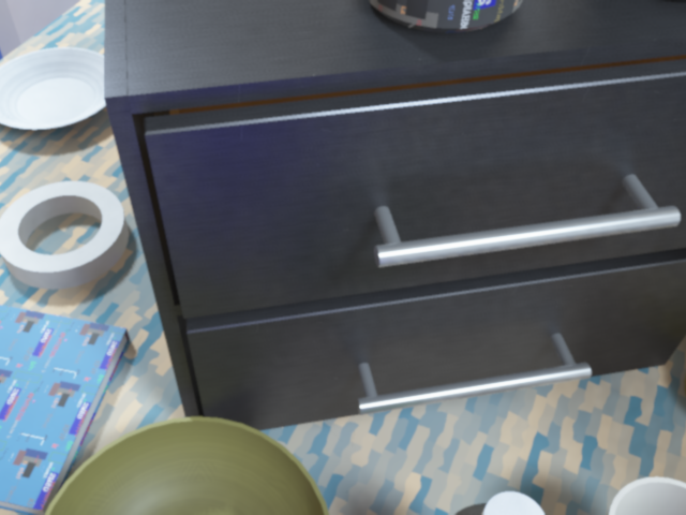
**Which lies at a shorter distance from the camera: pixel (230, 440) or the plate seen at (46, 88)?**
That's pixel (230, 440).

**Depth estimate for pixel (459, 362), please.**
51.5 centimetres, roughly.

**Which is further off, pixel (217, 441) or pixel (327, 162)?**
Pixel (217, 441) is the more distant one.

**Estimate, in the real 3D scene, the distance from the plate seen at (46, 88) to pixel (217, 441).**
That's roughly 51.4 centimetres.

